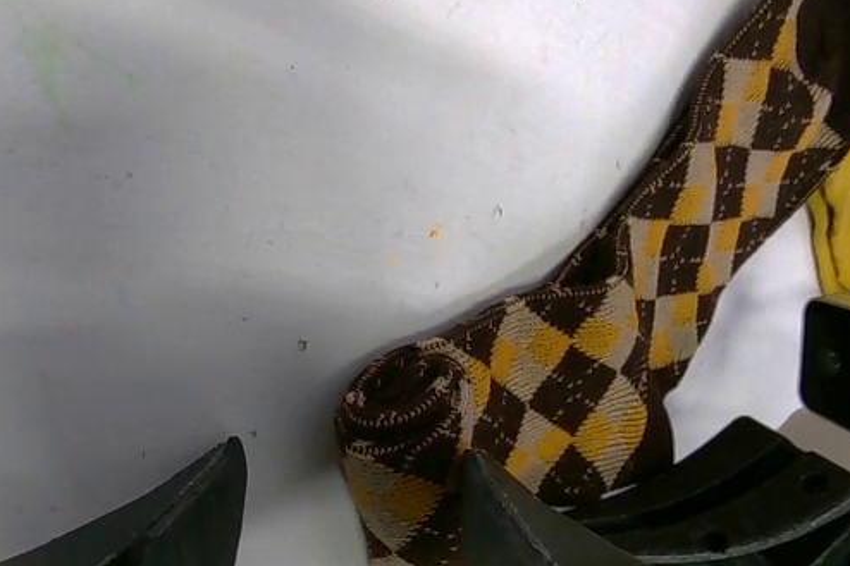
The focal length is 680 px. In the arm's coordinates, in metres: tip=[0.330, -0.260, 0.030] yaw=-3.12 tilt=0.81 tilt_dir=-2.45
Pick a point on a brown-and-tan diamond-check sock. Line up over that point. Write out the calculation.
Brown-and-tan diamond-check sock: at (554, 381)
Where the gripper would land: (298, 426)
Offset right in the image ≈ 0.074 m
Offset up in the image ≈ -0.002 m
Image right, in the arm's axes = (cos(yaw), sin(yaw)) = (cos(-3.12), sin(-3.12)) = (-1.000, -0.022)
Image up, in the arm's axes = (-sin(yaw), cos(yaw)) = (0.022, -1.000)
Move = offset right × image right + offset up × image up = 0.074 × (-1.000, -0.022) + (-0.002) × (0.022, -1.000) = (-0.074, 0.000) m
Target = tip + move = (0.330, -0.260) + (-0.074, 0.000) = (0.256, -0.260) m
Distance to move = √((-0.074)² + 0.000²) = 0.074 m
Lined up before moving (within 0.02 m)? 0.074 ≥ 0.02, so no
